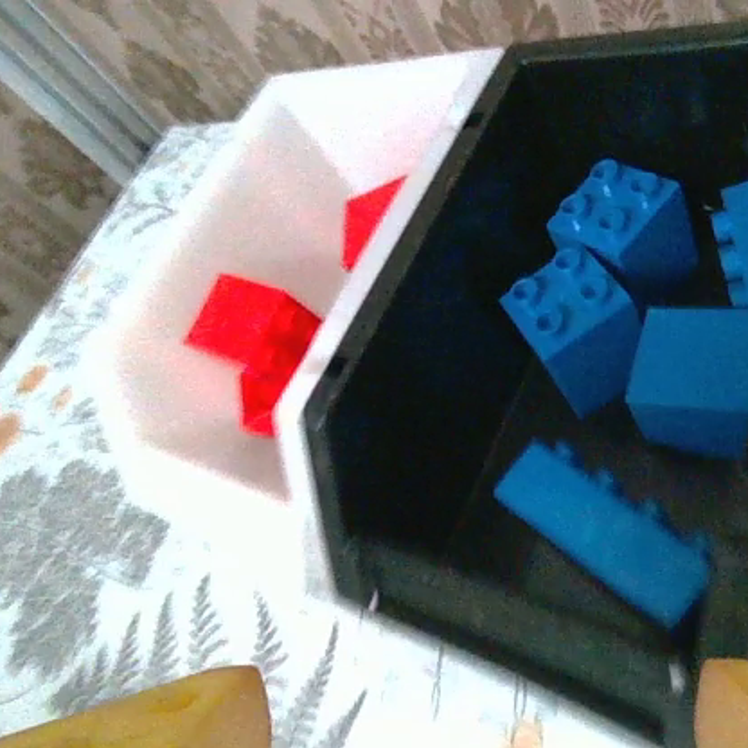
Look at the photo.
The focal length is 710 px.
If I tell a helper to swap the red lego located at x=367, y=207 with the blue lego located at x=619, y=538, in which direction would they carry the red lego located at x=367, y=207 across the image, right or left? Answer in JSON. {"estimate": "right"}
Suppose the blue lego located at x=619, y=538 and the red lego located at x=367, y=207 were shifted, keeping their distances from the camera, so it looked straight through both. Which would be in front, the red lego located at x=367, y=207 or the blue lego located at x=619, y=538? Answer in JSON. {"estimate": "the blue lego"}
Would an on-camera flash light the red lego located at x=367, y=207 more strongly than the blue lego located at x=619, y=538? Answer in JSON. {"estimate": "no"}
If the blue lego located at x=619, y=538 were exchanged with the red lego located at x=367, y=207, would the blue lego located at x=619, y=538 have to travel leftward in the camera's view? Answer in JSON. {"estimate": "yes"}
